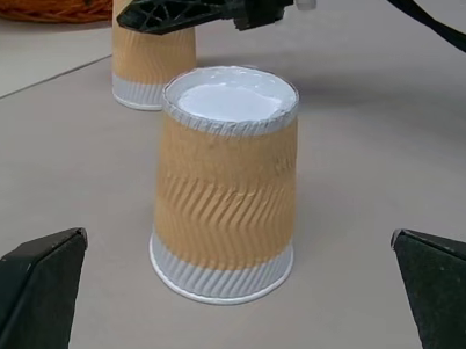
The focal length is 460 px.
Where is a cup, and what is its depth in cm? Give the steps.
Pixel: (225, 208)
Opposite edges: (219, 303), (230, 68)
Size in the image = sqrt((230 - 219)^2 + (303 - 68)^2) = 235 px
True size ≈ 10.3 cm
Distance = focal length * true size / size in the image = 460 * 10.3 / 235 = 20.2 cm
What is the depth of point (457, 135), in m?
0.315
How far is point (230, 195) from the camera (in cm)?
18.4
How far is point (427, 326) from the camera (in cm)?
8.9
